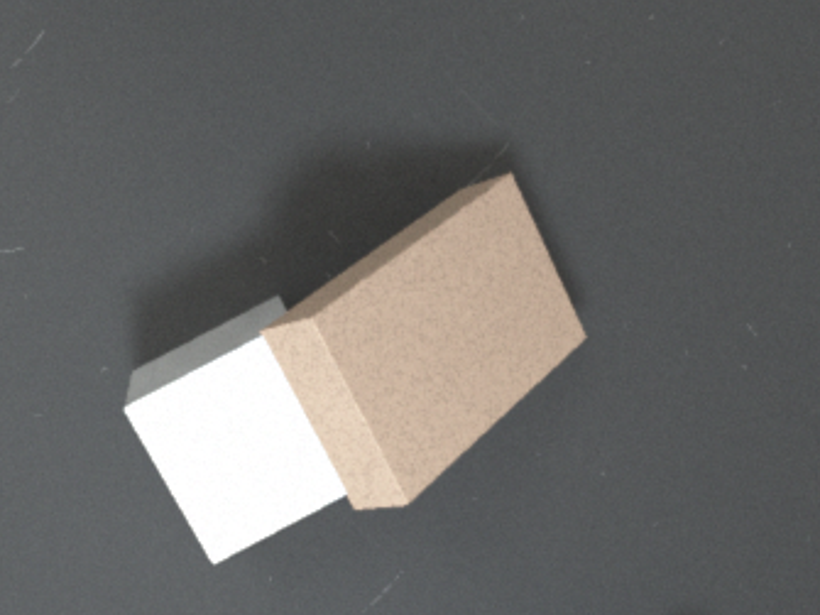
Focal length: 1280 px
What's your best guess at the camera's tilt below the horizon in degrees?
77
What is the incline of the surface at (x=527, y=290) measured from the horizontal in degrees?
38
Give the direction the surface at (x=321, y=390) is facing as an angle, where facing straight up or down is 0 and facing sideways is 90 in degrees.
52
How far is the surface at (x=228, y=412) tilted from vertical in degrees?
90
